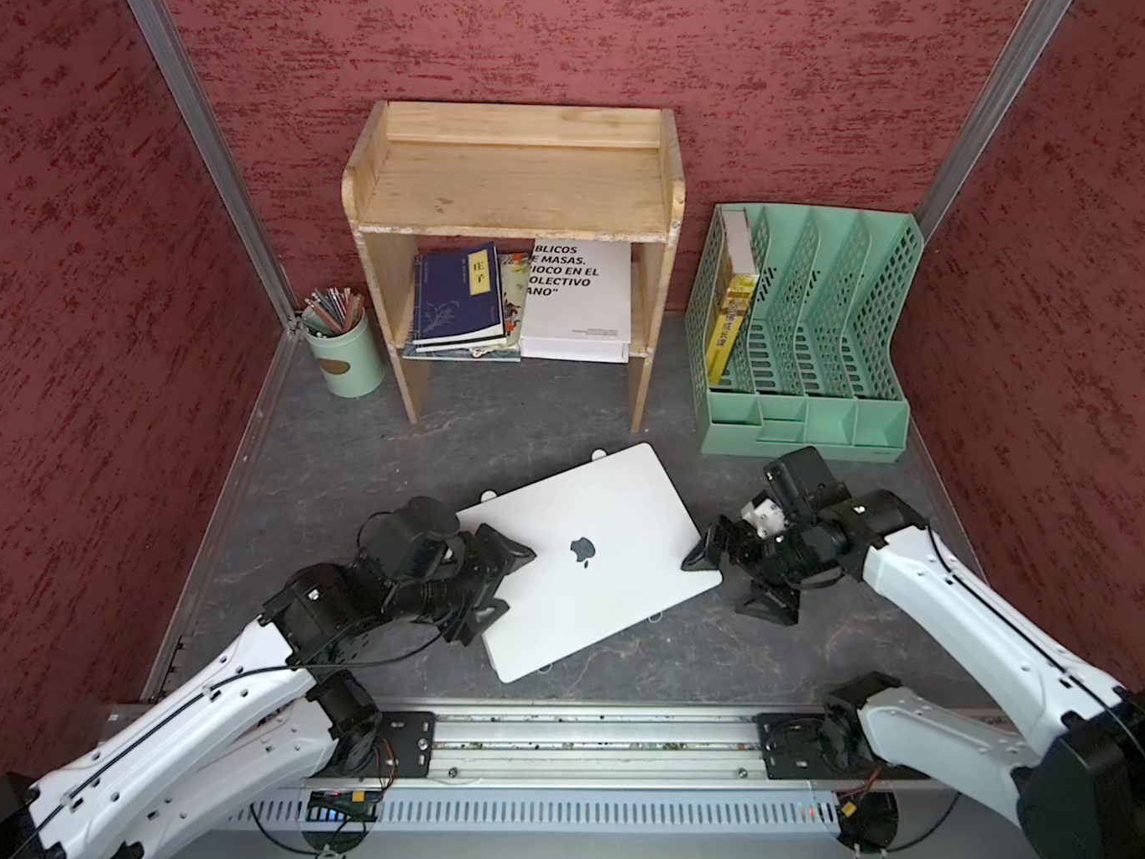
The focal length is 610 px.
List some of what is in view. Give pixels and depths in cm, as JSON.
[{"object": "metal base rail", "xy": [402, 768], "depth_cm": 73.7}, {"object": "green pencil cup", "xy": [358, 372], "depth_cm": 106.6}, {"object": "yellow book", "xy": [720, 353], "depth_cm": 104.8}]
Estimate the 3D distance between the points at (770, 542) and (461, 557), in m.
0.35
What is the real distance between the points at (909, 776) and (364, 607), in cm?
69.0
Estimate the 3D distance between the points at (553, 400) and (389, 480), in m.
0.32
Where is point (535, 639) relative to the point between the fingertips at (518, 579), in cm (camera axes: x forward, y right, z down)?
0.2, 2.1, 7.2
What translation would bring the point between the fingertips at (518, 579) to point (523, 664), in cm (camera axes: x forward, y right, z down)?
-1.2, 0.7, 9.6
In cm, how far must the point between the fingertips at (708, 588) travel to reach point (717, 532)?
10.2
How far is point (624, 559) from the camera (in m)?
0.78
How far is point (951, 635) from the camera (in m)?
0.49
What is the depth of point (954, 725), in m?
0.56
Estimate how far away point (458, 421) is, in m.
1.07
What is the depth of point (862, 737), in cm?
64.5
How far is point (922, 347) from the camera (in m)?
1.10
